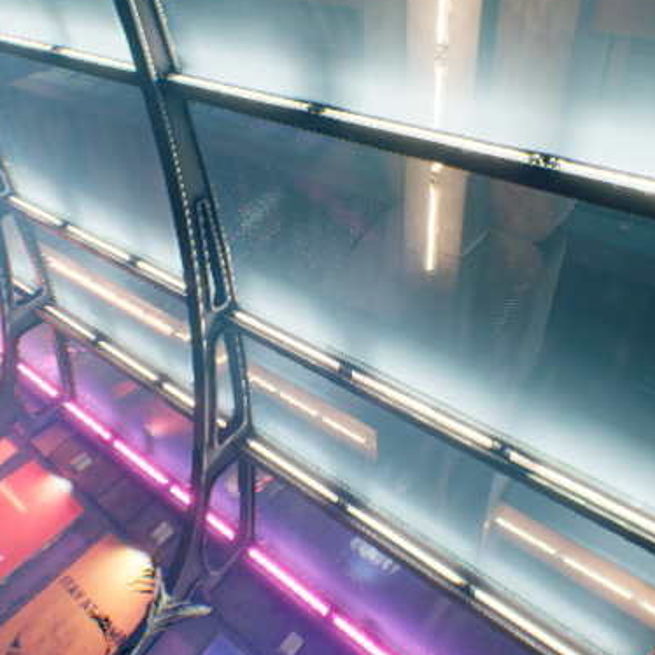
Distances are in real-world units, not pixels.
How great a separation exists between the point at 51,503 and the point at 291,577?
22.5ft

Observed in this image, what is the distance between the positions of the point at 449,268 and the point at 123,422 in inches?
410

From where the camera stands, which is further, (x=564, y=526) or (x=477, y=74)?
(x=564, y=526)

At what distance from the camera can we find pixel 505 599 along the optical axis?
8.12m

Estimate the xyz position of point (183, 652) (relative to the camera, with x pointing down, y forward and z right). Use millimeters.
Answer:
(6599, 11800, -2919)

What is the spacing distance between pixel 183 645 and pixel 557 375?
11.5 metres

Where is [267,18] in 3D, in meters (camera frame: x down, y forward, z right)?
(-9.09, 16.22, -1.74)

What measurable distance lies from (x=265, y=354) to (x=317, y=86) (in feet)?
40.6

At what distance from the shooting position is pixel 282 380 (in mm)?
24347

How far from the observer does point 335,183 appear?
1823cm

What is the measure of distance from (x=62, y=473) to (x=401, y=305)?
33.7ft

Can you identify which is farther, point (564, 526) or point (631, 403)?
point (564, 526)

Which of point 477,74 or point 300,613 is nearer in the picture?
point 477,74

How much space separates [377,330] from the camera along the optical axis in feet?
55.1

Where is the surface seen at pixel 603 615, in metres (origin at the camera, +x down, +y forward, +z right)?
(25.29, 49.29, 24.41)

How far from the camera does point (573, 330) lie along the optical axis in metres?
15.3

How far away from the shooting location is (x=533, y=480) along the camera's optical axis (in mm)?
6276

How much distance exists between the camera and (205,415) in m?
9.59

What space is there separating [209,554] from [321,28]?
45.5ft

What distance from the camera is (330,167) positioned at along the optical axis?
19.2m

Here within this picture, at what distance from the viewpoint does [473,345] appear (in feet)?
48.4

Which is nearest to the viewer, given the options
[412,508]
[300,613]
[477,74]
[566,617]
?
[477,74]

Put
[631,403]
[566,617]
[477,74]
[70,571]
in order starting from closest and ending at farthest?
[477,74] < [70,571] < [631,403] < [566,617]
